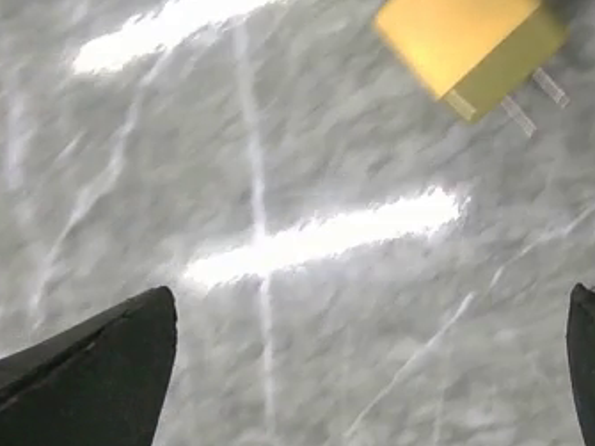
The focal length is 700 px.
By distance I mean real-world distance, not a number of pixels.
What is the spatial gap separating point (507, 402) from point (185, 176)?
0.16 metres

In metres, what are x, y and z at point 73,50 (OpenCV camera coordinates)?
(-0.083, -0.064, 0.273)

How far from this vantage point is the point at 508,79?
20.3 cm

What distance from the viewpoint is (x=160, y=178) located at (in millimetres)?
284

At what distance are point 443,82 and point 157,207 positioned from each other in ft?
0.45

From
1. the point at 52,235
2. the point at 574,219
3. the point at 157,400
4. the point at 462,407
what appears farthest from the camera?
the point at 52,235

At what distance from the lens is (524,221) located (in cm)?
24.3

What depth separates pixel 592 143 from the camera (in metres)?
0.23

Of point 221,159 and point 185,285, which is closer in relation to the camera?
point 221,159

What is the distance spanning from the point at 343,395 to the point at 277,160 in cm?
10.7

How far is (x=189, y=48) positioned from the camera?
25.8 centimetres

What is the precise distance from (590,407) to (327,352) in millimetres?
176

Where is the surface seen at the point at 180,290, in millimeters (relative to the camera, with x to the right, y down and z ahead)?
(-49, 28, 304)

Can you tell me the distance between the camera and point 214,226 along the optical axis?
285mm

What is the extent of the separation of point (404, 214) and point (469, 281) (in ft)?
0.12

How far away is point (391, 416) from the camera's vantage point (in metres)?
0.30

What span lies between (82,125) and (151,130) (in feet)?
0.10

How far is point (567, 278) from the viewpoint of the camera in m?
0.25

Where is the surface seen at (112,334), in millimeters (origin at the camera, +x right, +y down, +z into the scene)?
(-31, 19, 123)

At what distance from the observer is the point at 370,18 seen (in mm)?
233

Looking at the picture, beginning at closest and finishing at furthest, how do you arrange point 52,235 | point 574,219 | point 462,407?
point 574,219 < point 462,407 < point 52,235

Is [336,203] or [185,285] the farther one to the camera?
[185,285]

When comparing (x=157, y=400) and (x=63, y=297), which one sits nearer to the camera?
(x=157, y=400)
